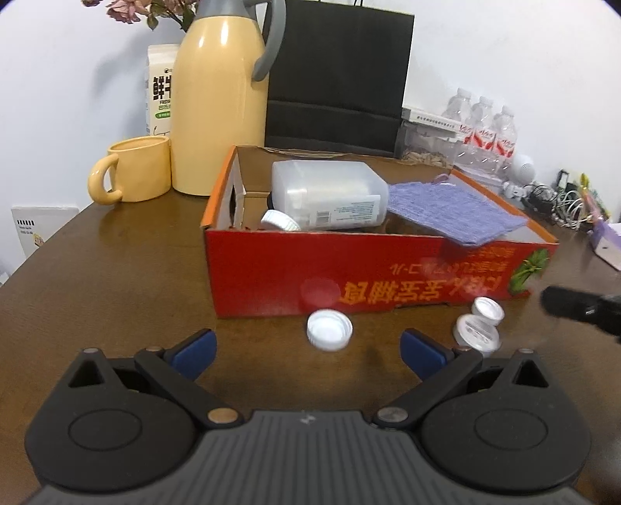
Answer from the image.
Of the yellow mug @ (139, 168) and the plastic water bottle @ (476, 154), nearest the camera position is the yellow mug.
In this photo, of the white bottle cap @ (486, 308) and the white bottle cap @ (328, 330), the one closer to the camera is the white bottle cap @ (328, 330).
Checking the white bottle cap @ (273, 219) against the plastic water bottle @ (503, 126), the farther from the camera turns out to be the plastic water bottle.
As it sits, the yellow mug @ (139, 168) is 0.08 m tall.
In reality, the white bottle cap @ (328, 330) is 0.03 m wide.
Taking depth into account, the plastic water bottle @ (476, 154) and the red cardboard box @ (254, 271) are 0.58 m apart.
